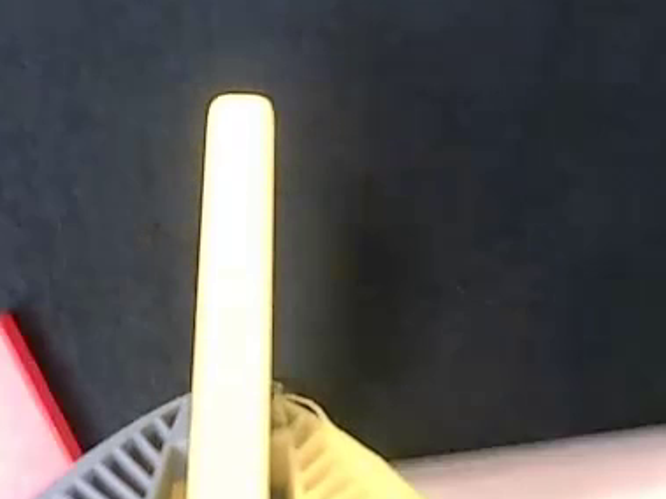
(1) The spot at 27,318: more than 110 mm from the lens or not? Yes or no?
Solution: yes
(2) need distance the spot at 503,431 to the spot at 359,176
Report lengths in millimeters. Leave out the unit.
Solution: 63
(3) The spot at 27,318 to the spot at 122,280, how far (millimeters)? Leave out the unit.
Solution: 22
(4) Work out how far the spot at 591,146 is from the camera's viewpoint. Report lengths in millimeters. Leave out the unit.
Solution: 157
